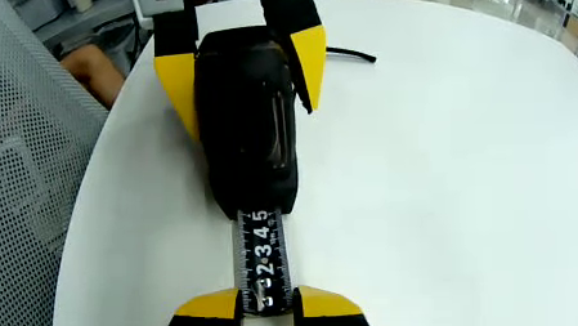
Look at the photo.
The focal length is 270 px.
Q1. From this vantage point, how far off is the tape measure at (264, 284) in mm? A rough figure will do.
A1. 112 mm.

Q2. Would you mind estimating how wide the tape measure at (264, 284) is in mm? A rough figure will do.
A2. 23 mm.

